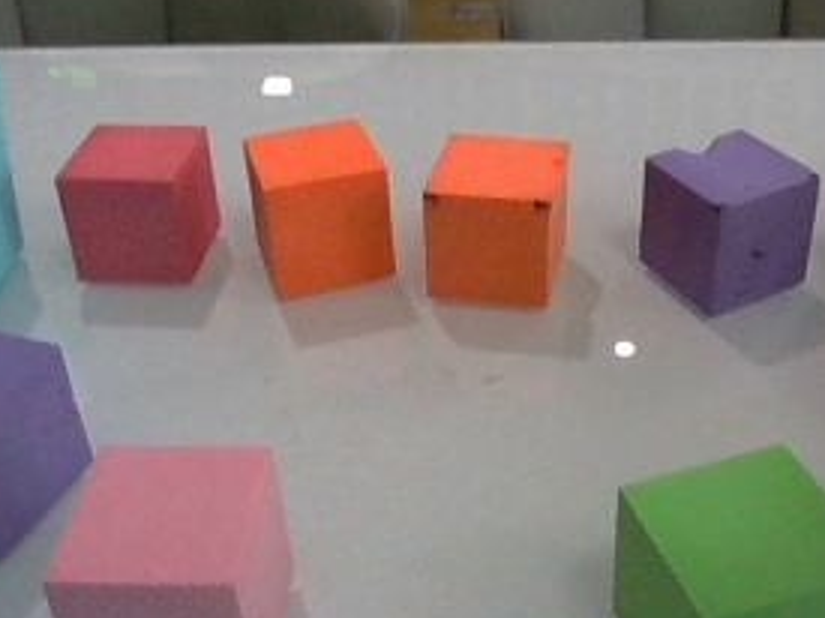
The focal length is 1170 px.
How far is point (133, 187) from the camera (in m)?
0.591
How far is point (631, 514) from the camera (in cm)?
37.7
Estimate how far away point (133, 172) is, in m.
0.578
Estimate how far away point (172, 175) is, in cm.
58.1
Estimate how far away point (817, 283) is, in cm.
58.0
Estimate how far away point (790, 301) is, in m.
0.574
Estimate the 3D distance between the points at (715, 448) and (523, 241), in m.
0.129
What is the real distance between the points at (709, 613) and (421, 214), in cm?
27.3
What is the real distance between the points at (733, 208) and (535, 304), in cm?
10.2
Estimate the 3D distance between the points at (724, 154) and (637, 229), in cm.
5.5
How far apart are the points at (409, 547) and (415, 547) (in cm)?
0.2
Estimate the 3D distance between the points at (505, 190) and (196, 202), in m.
0.154
